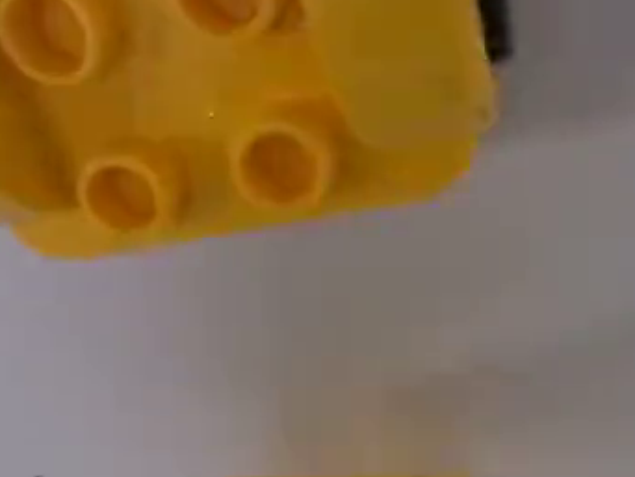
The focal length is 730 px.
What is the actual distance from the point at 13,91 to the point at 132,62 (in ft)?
0.038

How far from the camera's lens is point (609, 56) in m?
0.078

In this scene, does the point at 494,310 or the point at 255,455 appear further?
the point at 255,455

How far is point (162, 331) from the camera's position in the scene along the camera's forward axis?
109 millimetres

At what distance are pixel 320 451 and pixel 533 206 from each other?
5.4 cm

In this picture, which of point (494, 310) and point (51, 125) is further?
point (494, 310)

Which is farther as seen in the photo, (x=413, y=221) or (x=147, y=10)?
(x=413, y=221)

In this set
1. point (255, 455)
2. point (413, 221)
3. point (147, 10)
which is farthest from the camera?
point (255, 455)

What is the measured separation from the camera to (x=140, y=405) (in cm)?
11.8

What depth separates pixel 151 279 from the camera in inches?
4.09

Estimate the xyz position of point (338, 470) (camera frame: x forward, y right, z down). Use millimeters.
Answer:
(118, 4, 38)

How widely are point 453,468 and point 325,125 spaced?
71 millimetres

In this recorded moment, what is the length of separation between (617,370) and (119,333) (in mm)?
72

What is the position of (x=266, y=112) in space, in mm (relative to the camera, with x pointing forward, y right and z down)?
(64, -4, -11)

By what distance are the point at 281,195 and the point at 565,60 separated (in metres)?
0.035

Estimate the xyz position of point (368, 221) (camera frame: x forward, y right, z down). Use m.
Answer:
(0.093, 0.007, -0.002)

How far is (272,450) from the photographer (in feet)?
0.389

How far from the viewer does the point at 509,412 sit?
10.6cm

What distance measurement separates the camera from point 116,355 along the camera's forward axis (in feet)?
0.371

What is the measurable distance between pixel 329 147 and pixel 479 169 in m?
0.029

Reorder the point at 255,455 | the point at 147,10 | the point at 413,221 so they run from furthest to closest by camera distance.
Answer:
the point at 255,455, the point at 413,221, the point at 147,10

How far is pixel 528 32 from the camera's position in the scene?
3.07 inches

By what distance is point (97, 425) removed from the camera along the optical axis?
0.402ft
